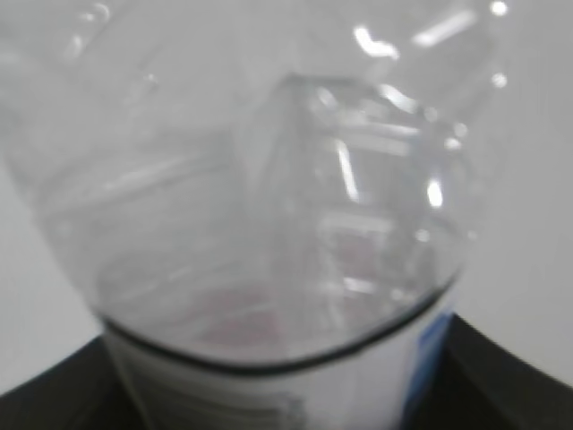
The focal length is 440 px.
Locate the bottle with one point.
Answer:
(269, 198)

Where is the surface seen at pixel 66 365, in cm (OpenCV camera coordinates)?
(-3.8, 2.9, 7.7)

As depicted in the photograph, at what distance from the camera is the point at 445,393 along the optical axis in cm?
7.7

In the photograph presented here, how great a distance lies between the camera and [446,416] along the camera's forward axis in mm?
77

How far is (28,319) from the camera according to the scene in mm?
216

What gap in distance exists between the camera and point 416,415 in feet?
0.308

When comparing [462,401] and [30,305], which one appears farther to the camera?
[30,305]

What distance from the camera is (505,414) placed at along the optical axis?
0.200ft

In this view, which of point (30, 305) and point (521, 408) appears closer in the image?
point (521, 408)

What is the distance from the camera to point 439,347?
0.083 metres

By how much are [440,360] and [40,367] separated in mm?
215

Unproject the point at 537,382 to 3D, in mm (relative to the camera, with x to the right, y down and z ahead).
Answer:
(39, 29, 70)

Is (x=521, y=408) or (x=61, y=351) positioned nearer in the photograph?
(x=521, y=408)

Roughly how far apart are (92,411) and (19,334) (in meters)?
0.181

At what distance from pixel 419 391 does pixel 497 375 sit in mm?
23

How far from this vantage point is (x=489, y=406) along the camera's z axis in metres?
0.063

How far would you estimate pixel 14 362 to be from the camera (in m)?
0.205
